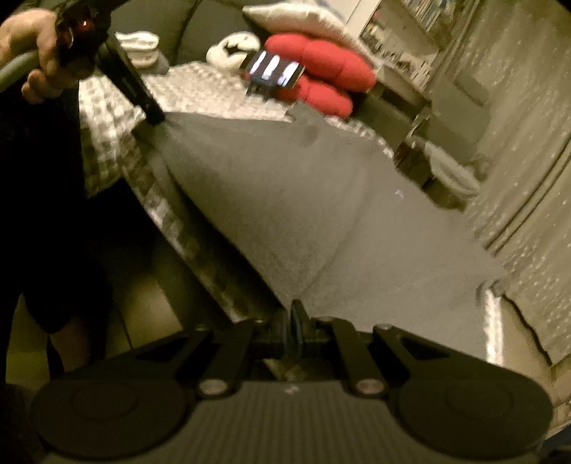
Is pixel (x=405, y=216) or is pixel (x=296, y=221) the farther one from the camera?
pixel (x=405, y=216)
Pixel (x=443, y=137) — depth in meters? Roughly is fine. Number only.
1.48
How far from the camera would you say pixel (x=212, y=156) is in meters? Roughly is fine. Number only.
0.29
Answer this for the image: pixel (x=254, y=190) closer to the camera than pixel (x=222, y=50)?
yes
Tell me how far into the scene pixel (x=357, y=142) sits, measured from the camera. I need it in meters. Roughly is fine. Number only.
0.58
